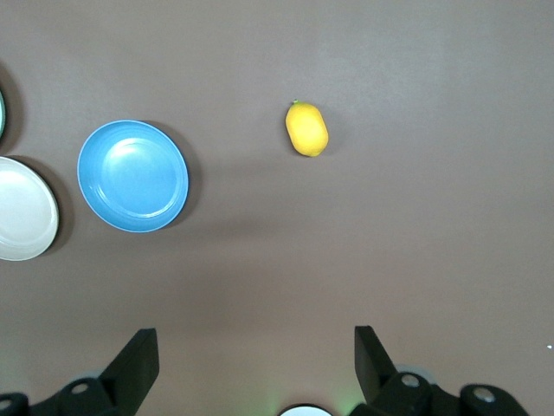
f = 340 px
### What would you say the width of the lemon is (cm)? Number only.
5.5

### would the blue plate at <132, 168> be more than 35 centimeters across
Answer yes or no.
no

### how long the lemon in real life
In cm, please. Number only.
9.3

